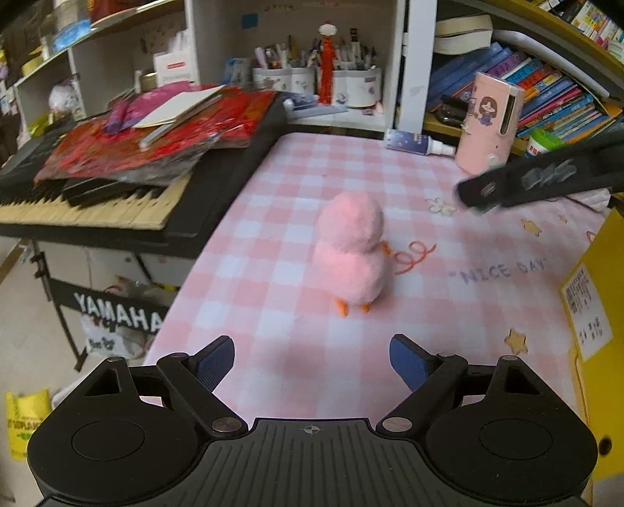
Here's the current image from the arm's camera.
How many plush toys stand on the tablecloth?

There is one plush toy on the tablecloth.

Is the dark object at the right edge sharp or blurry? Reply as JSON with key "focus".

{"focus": "blurry"}

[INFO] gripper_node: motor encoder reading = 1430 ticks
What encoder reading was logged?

The logged encoder reading was 1430 ticks.

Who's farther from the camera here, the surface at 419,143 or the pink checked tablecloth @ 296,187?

The more distant is the surface at 419,143.

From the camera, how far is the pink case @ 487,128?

33.2 centimeters.

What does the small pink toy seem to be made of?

It seems to be made of soft, fluffy plush fabric.

